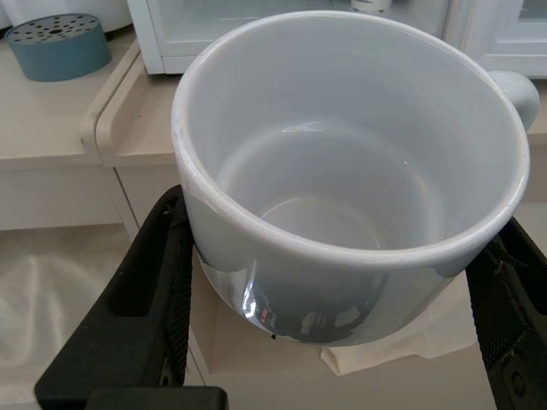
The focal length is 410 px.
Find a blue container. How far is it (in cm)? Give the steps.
Pixel: (58, 42)
Endpoints: (17, 59), (103, 34)
Span in the image = √((103 - 17)² + (59 - 34)²) = 90 px
True span ≈ 10.9 cm
Depth = focal length · true span / span in the image = 410 · 10.9 / 90 = 49.7 cm
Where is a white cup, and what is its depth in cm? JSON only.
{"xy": [353, 152], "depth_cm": 13.5}
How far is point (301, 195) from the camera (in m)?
0.14
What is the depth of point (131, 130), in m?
0.42
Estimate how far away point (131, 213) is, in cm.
46.0
